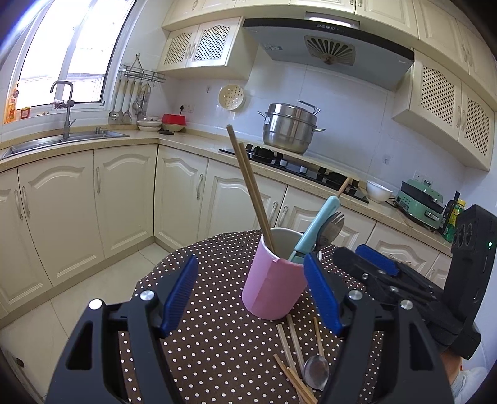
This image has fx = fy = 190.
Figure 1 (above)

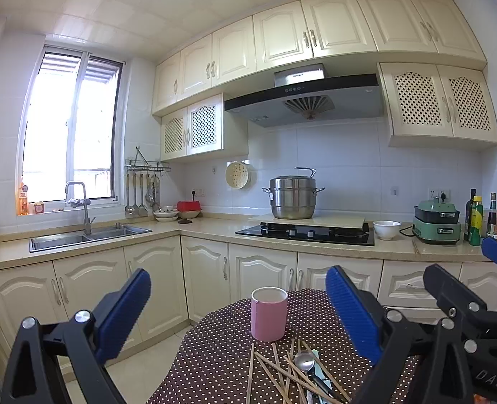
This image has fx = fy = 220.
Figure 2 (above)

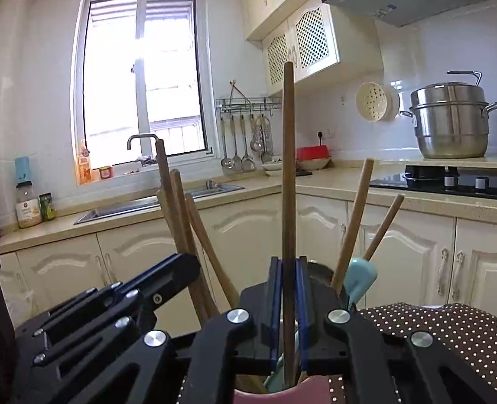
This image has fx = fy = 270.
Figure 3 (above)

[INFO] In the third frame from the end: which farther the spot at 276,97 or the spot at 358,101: The spot at 276,97
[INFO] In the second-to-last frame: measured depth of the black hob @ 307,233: 1.074 m
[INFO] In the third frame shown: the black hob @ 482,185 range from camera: 0.473 m
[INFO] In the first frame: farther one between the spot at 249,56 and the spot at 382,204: The spot at 249,56
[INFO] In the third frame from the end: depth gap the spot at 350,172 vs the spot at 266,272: 0.904 m
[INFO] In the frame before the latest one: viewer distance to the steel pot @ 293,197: 1.211 m
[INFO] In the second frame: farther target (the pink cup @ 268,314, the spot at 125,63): The spot at 125,63
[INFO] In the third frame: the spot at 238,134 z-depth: 1.690 m
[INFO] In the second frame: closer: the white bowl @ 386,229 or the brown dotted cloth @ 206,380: The brown dotted cloth
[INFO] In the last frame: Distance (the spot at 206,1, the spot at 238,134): 1.021 m
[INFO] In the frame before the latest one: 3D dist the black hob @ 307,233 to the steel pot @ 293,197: 0.233 m
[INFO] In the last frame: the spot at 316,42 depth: 1.157 m
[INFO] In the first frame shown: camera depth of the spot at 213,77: 1.279 m
